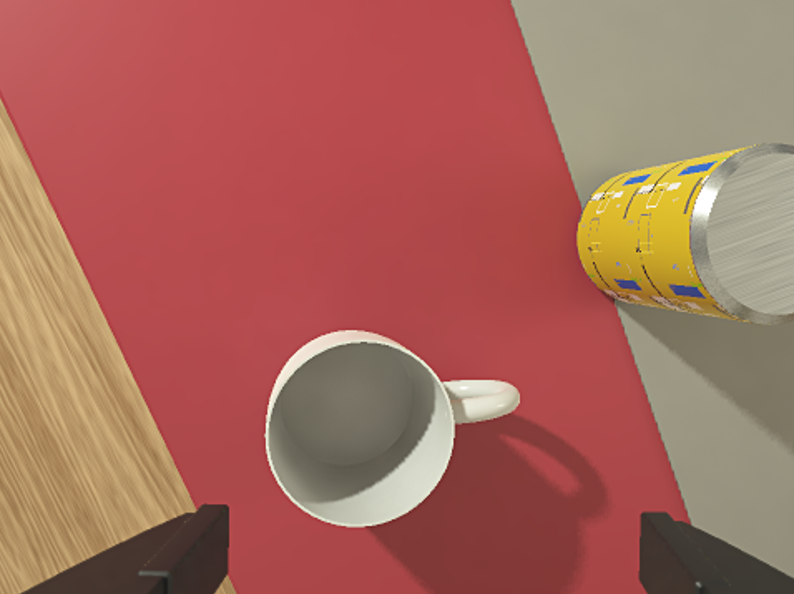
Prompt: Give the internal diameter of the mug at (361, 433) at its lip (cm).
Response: 7.1

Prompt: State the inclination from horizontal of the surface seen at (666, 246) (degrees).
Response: 90

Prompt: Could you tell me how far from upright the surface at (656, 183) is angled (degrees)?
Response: 0

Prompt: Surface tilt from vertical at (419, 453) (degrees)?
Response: 3

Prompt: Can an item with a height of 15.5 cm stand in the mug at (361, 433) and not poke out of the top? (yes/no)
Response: No

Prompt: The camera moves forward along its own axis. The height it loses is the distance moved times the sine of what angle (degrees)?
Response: 81

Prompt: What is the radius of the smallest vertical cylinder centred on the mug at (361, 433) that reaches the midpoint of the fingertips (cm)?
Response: 1.8

